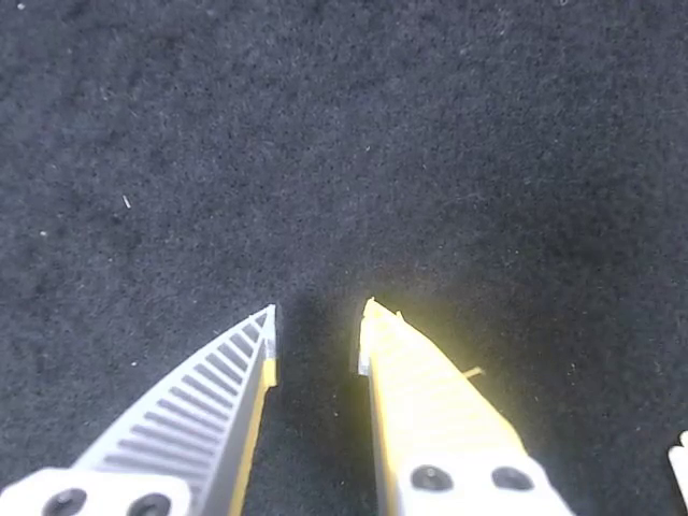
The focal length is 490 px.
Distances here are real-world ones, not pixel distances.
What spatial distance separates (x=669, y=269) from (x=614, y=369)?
3.4 cm

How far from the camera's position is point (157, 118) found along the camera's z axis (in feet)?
0.420

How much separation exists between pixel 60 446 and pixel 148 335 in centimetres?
3.7

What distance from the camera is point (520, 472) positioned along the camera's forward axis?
75 millimetres

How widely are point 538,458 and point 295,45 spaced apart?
0.135 m

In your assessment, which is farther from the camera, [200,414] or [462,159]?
[462,159]

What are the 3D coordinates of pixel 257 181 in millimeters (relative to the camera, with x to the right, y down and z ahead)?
(-20, -19, 131)

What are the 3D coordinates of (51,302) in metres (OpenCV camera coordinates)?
(-0.073, 0.013, 0.127)

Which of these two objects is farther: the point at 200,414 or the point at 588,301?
the point at 588,301

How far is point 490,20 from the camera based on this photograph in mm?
137

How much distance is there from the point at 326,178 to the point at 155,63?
53 millimetres

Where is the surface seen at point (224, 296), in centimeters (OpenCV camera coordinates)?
(-2.9, 1.2, 13.1)

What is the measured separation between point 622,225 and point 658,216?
11 millimetres

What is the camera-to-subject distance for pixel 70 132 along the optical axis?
126mm

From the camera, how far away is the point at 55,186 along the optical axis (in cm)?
12.6

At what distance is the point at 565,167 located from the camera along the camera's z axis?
0.141 meters

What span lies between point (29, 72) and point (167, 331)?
74mm

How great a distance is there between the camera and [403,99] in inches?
5.32

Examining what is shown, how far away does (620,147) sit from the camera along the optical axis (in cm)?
14.2

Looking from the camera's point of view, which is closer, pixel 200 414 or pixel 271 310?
pixel 200 414

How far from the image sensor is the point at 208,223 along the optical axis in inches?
5.13
